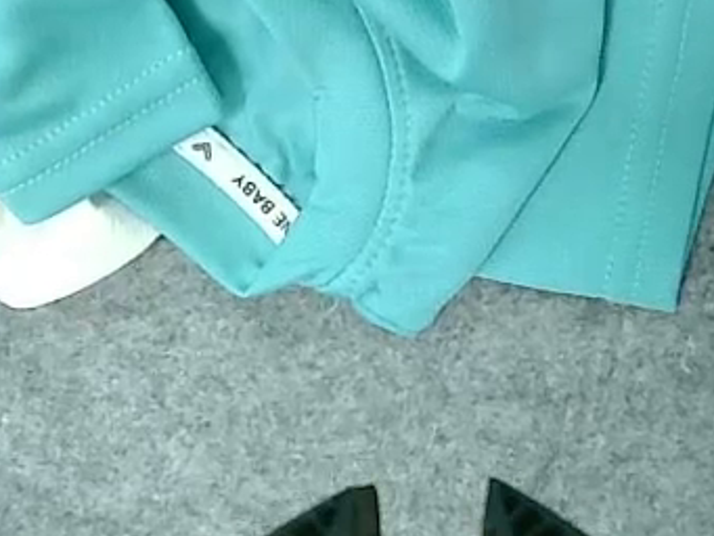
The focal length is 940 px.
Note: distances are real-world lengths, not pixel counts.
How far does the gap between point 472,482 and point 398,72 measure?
0.105 metres

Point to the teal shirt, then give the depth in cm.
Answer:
(459, 38), 20.3 cm

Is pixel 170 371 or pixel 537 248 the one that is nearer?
pixel 537 248

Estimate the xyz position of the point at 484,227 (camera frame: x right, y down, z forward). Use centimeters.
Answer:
(3.0, -1.0, 22.5)

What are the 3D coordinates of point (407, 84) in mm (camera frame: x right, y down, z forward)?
(12, -41, 218)

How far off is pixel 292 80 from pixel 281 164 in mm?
23

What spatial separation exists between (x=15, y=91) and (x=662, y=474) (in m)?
0.175

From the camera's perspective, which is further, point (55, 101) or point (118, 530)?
point (118, 530)

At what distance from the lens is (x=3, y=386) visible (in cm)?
27.0

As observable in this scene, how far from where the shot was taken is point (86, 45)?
0.216m

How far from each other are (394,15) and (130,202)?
0.265ft

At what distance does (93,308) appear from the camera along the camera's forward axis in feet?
0.860

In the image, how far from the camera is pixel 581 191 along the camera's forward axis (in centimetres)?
22.4

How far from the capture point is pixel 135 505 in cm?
26.5

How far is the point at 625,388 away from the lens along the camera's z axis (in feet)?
0.754

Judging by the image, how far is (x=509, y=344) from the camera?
0.236m

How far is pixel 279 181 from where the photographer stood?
24.2 centimetres
